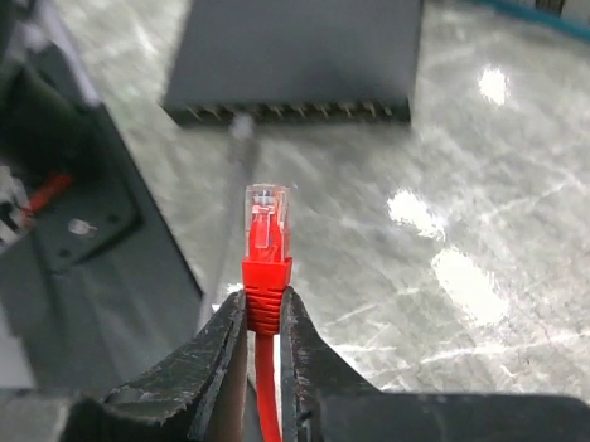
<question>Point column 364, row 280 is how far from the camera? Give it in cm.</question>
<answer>26.9 cm from the camera.</answer>
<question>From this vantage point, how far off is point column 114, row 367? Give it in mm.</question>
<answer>286 mm from the camera.</answer>
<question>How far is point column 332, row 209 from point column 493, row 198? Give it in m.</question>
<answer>It comes to 0.088 m.</answer>
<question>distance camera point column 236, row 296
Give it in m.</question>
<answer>Looks like 0.137 m.</answer>
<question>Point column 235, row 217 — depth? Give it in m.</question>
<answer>The camera is 0.306 m from point column 235, row 217.</answer>
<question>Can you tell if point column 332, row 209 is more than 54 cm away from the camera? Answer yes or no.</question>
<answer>no</answer>
